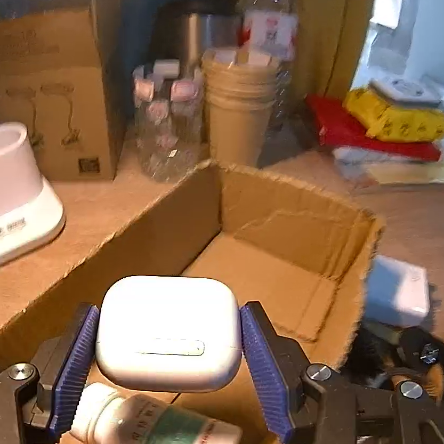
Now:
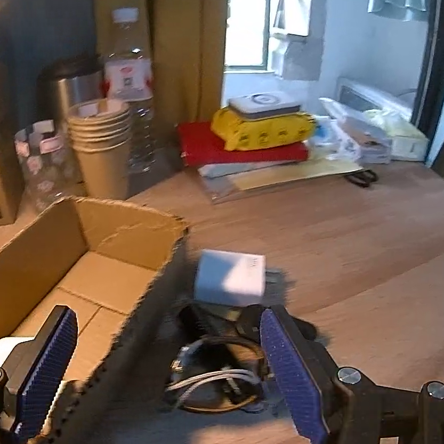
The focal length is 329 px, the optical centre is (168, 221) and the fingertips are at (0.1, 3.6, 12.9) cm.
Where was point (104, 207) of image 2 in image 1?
[263, 183]
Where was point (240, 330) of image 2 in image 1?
[401, 356]
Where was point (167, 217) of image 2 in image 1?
[351, 210]
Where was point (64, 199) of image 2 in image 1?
[209, 164]
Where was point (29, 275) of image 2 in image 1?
[153, 259]
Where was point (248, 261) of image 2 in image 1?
[412, 274]
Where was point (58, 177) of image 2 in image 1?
[183, 132]
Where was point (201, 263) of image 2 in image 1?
[372, 271]
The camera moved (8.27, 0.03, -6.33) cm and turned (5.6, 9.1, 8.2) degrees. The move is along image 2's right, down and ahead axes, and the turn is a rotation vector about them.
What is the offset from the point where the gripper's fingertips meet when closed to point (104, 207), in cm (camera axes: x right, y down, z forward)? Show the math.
In image 1: (263, 183)
Lens distortion: small
With the camera's turn undone = (263, 183) rotated by (-5.6, -9.1, -8.2) degrees = (204, 207)
Shift in x = 204 - 104 = 100 px
Pixels from centre = 204 - 168 = 36 px
Depth = (focal length * move right - pixels from centre * move ahead) / shift = (329 * 8.27 - 36 * (-6.33)) / 100 = (2720.83 - (-227.88)) / 100 = 2948.71 / 100 = 29.5 cm
Right of the camera = (x - centre x) * depth / focal length = (104 - 168) * 29.5 / 329 = -5.7 cm
Down from the camera = (y - centre y) * depth / focal length = (207 - 221) * 29.5 / 329 = -1.3 cm
From the fingertips = (right, down, depth) - fingertips = (-5.7, -1.3, 29.5) - (0.1, 3.6, 12.9) = (-5.8, -4.9, 16.6) cm
Between the fingers? no
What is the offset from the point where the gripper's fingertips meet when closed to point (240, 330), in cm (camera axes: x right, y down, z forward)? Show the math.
In image 1: (401, 356)
Lens distortion: too large to triangulate
Depth: about 24.1 cm
Right of the camera: about 5.6 cm
Down from the camera: about 8.4 cm
From the fingertips = (right, down, depth) - fingertips = (5.6, 8.4, 24.1) - (0.1, 3.6, 12.9) = (5.5, 4.8, 11.2) cm
Between the fingers? no
